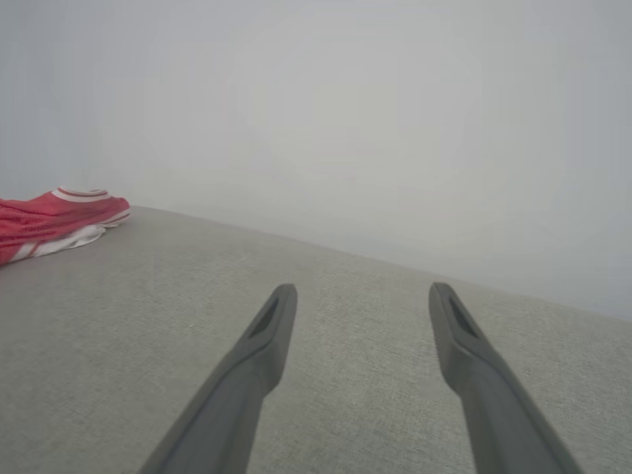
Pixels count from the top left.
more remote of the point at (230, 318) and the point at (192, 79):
point at (192, 79)
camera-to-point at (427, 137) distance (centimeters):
43.9
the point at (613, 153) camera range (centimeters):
34.7
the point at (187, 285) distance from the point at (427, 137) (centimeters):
35.3
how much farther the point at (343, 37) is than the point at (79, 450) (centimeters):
21.4
